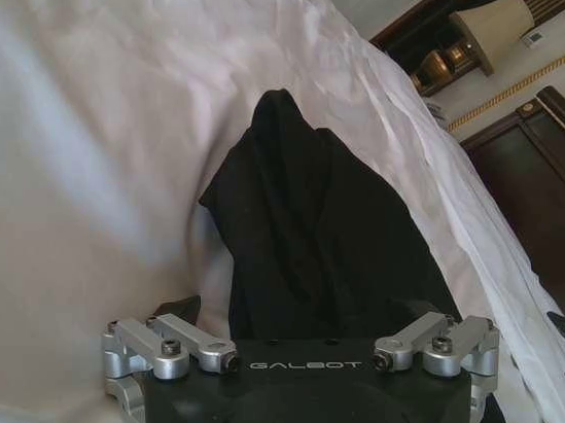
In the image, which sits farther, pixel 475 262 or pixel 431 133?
pixel 431 133

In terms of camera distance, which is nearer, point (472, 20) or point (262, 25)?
point (262, 25)

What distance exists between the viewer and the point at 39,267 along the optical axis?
0.127 meters

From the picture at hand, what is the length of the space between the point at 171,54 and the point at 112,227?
0.466 feet

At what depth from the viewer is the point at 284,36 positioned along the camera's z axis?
489 millimetres

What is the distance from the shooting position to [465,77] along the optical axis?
260.8 centimetres

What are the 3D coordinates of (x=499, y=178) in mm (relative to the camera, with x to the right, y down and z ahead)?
(1097, -167, 2070)

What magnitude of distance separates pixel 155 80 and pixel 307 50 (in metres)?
0.407

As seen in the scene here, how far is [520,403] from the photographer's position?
1.844 feet

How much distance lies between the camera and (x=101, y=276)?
14.5cm

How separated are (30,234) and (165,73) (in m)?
0.132

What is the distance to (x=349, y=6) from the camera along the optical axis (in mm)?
3370

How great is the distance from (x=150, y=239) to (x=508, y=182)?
7.215 ft

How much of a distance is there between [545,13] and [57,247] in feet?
10.022

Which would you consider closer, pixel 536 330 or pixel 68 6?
pixel 68 6

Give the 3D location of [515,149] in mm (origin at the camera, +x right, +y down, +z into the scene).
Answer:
(1184, -315, 2086)

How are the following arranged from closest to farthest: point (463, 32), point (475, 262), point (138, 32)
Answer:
point (138, 32) → point (475, 262) → point (463, 32)

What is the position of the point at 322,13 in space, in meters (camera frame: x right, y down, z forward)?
(0.090, -0.446, 0.913)

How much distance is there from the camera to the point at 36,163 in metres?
0.140

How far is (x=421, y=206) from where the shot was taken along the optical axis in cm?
70.5

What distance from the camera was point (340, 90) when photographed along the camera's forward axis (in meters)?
0.603

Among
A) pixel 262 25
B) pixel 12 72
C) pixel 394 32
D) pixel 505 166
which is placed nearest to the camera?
pixel 12 72
